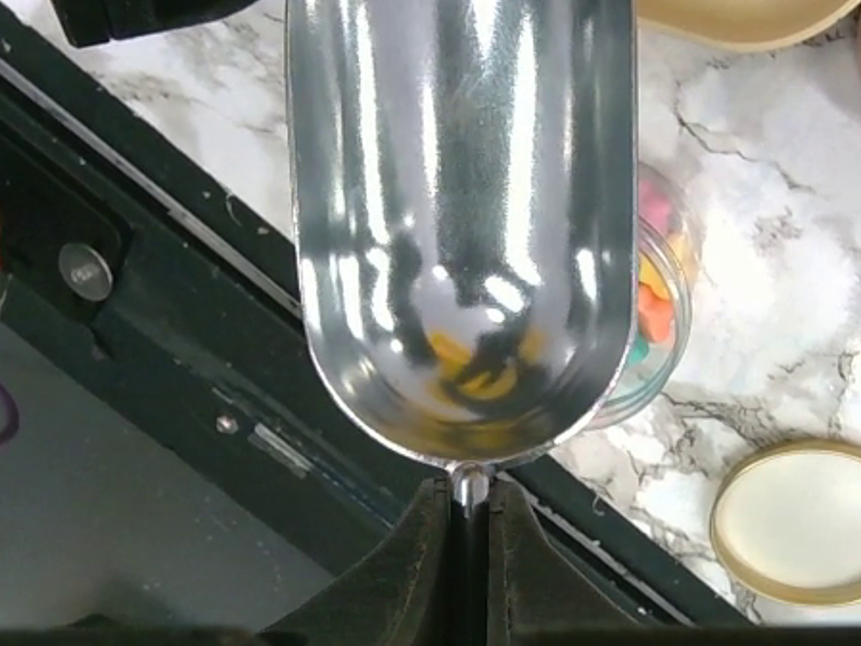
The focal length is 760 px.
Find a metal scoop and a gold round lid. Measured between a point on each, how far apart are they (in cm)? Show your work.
Metal scoop: at (465, 169), depth ≈ 11.8 cm
Gold round lid: at (817, 520), depth ≈ 32.7 cm
Difference in the image plane ≈ 16.8 cm
Depth difference = 32.7 - 11.8 = 20.9 cm
Straight-line distance = sqrt(difference in the image plane^2 + depth difference^2) = sqrt(16.8^2 + 20.9^2) = 26.8 cm
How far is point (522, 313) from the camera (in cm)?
12.7
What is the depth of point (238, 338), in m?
0.371
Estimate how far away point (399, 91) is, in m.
0.114
